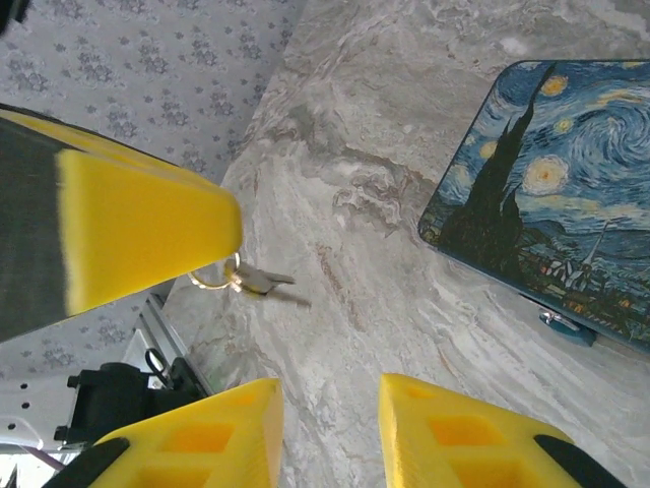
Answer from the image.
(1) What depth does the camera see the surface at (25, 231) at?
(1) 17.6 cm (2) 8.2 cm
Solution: 2
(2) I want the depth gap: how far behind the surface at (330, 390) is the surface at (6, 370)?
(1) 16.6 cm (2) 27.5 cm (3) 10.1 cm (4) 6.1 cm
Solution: 2
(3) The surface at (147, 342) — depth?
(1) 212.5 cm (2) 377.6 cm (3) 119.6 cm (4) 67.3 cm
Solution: 4
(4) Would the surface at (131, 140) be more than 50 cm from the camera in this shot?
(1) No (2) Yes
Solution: 2
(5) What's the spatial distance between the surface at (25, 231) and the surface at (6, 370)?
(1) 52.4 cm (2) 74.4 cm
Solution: 2
